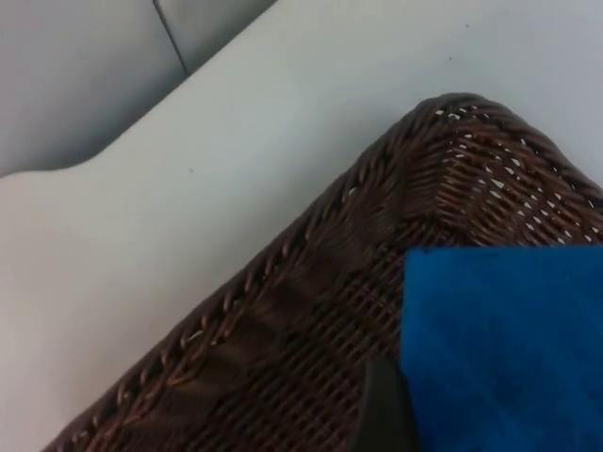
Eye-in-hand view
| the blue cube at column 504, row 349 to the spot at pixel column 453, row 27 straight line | 0.287 meters |
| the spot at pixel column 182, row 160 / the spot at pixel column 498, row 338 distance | 0.256 meters |
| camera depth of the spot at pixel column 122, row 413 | 0.244 meters |
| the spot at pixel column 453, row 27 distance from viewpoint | 0.352 meters |
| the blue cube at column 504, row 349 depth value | 0.111 meters |
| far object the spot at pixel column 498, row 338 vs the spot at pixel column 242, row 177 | The spot at pixel column 242, row 177 |
